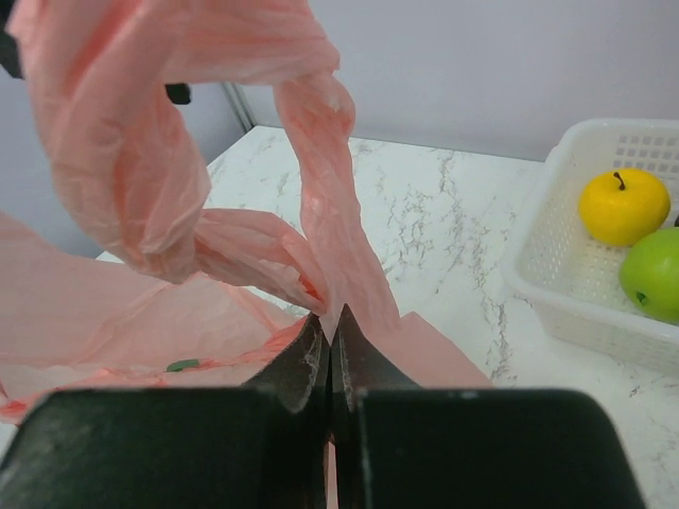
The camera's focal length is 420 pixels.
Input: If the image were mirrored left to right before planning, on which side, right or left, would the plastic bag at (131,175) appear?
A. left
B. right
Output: B.
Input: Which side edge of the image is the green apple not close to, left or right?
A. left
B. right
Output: A.
